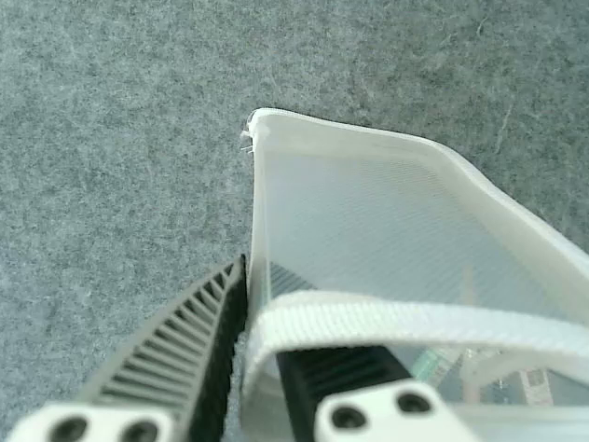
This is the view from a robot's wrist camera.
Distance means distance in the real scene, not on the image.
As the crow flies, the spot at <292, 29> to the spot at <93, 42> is one hundred twenty-six millimetres.
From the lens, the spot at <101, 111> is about two hundred sixty-six millimetres away.
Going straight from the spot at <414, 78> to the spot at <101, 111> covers two hundred four millimetres.
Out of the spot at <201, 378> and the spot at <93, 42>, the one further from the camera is the spot at <93, 42>.
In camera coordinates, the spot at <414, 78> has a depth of two hundred eighty-two millimetres.
